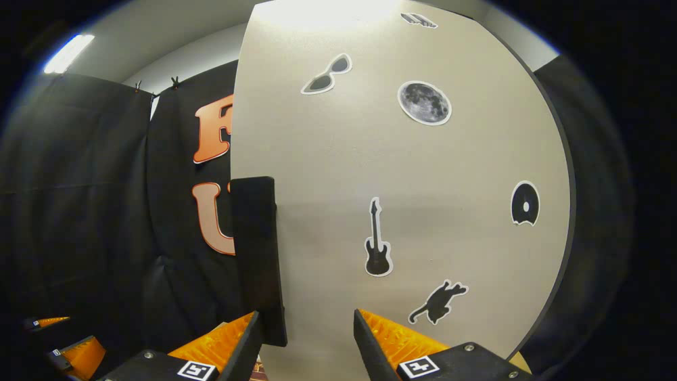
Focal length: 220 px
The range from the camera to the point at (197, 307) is 67.1 cm.
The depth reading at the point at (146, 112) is 70.9 cm.
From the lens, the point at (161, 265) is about 65.3 cm away.
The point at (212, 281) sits 66.0 cm from the camera.
